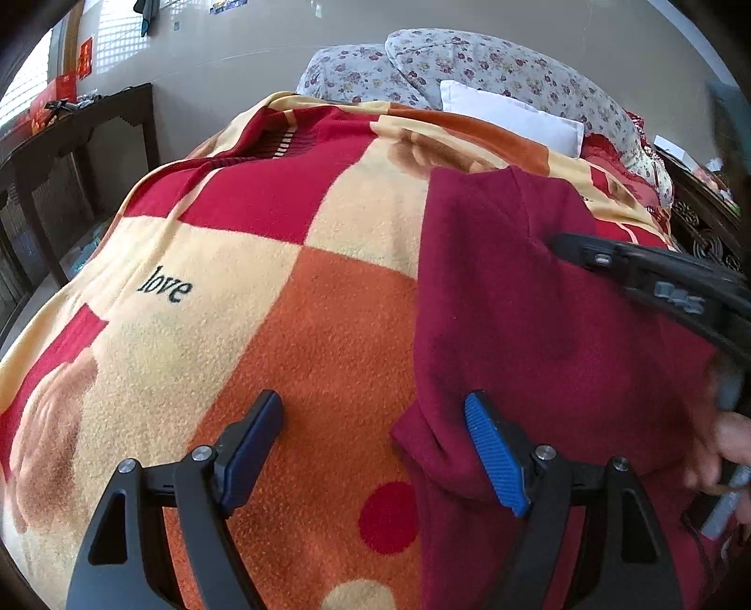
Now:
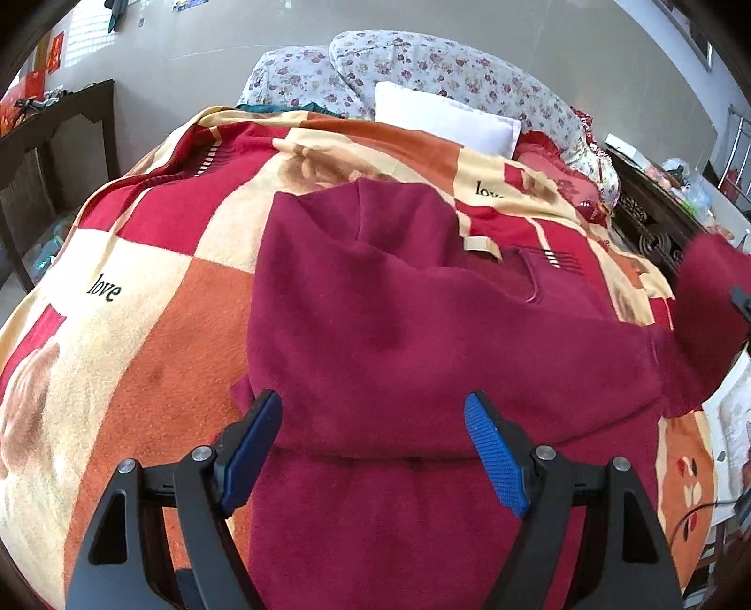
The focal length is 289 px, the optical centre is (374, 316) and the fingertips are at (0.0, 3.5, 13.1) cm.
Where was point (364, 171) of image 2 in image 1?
[481, 163]
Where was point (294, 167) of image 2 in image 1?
[404, 153]
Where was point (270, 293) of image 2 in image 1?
[448, 290]
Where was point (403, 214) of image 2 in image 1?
[556, 210]
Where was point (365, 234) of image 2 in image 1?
[533, 229]
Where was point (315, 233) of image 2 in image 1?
[494, 221]
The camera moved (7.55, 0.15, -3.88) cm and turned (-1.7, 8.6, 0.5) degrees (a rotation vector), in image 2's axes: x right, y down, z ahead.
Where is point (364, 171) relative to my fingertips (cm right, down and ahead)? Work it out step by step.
Same point in image 1: (481, 163)
Lens distortion: too large to triangulate
Estimated depth ≈ 29.3 cm
Right of the camera ≈ -1.1 cm
Down from the camera ≈ -16.0 cm
Offset = (right, down, depth) - fingertips = (-1.1, -16.0, 29.3) - (0.0, 3.5, 13.1) = (-1.1, -19.5, 16.2) cm
Between the fingers? no
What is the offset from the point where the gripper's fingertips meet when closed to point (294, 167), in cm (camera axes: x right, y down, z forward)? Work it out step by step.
Same point in image 1: (404, 153)
Lens distortion: too large to triangulate
Estimated depth ≈ 27.0 cm
Right of the camera ≈ -8.5 cm
Down from the camera ≈ -15.8 cm
Offset = (right, down, depth) - fingertips = (-8.5, -15.8, 27.0) - (0.0, 3.5, 13.1) = (-8.5, -19.3, 13.9) cm
Between the fingers? no
